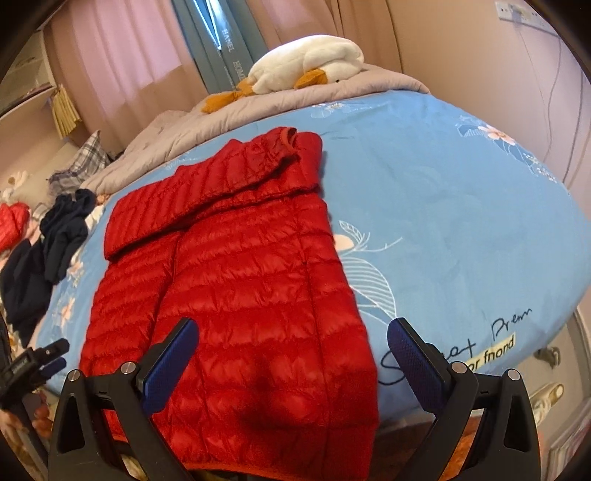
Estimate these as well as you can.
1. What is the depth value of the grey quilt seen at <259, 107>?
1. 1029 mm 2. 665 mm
2
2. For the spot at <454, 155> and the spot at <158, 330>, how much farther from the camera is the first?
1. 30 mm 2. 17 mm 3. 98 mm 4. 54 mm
3
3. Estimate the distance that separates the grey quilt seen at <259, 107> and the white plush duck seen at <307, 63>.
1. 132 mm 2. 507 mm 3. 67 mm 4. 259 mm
4
